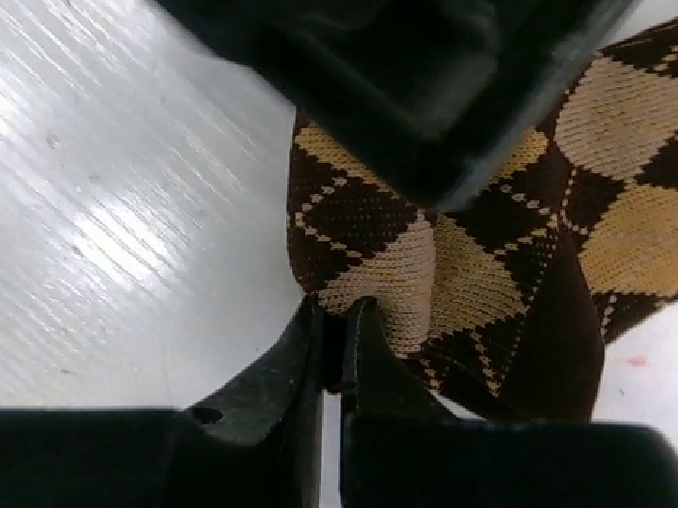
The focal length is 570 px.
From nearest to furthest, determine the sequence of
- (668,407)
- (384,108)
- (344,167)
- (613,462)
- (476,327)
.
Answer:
(613,462)
(384,108)
(344,167)
(476,327)
(668,407)

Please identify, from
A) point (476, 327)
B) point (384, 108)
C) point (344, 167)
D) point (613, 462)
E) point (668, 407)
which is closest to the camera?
point (613, 462)

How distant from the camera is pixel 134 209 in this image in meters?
0.152

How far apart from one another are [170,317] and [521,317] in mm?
93

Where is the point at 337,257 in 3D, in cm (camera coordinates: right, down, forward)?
(0.0, 0.1, 13.0)

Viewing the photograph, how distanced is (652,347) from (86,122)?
6.80 inches

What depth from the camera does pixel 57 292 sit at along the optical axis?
0.504 feet

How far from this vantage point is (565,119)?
153 mm

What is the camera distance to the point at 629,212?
15.8 centimetres

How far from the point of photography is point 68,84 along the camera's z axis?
146mm

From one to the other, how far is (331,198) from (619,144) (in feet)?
0.282

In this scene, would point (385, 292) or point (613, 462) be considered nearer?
point (613, 462)

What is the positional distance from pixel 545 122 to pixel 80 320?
13.5 centimetres

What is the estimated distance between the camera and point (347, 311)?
133mm

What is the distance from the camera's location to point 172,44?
5.77 inches

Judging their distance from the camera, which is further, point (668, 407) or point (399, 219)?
point (668, 407)

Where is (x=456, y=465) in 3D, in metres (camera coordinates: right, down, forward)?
(0.007, 0.012, 0.032)

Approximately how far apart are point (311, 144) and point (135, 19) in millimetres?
60

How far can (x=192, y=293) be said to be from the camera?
156mm

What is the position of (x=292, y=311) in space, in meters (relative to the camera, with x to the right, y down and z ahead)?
(-0.013, 0.016, 0.159)

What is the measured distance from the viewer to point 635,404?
17.1 cm

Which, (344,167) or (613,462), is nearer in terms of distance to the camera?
(613,462)

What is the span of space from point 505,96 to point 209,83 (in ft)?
0.368
